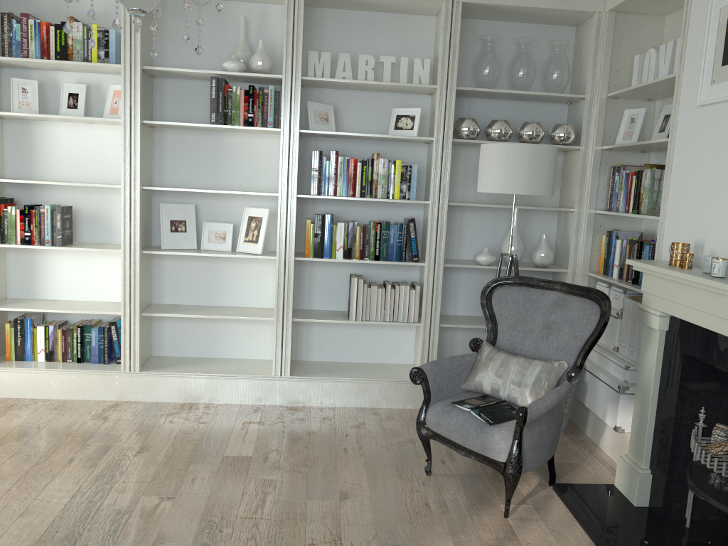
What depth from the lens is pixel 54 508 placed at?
9.07 ft

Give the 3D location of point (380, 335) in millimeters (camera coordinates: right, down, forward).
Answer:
(121, 450, 4558)

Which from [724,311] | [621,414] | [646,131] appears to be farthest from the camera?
[646,131]

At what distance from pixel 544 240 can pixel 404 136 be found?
1.18 m

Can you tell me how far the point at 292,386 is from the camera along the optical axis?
164 inches

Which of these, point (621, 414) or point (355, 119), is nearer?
point (621, 414)

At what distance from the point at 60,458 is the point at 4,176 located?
2056 mm

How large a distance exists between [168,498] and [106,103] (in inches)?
99.9

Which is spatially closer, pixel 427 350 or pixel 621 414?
pixel 621 414

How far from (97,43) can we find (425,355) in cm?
289

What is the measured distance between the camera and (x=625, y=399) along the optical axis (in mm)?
3457

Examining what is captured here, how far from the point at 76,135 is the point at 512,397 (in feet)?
10.7

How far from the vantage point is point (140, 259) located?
4.00 m

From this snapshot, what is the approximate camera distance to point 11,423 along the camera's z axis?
3654 mm

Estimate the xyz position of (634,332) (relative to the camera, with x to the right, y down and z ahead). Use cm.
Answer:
(152, 33, 354)

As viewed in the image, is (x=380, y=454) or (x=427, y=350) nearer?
(x=380, y=454)

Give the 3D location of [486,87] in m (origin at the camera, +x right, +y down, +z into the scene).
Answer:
(0.81, -1.23, 4.17)

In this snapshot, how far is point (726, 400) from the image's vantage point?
2.82 meters

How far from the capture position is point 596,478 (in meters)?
3.34

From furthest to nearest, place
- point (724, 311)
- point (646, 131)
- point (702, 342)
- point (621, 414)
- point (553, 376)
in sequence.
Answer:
point (646, 131) → point (621, 414) → point (553, 376) → point (702, 342) → point (724, 311)

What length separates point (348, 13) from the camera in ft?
13.9

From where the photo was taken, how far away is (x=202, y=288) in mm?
4423

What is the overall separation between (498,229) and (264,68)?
1934 mm
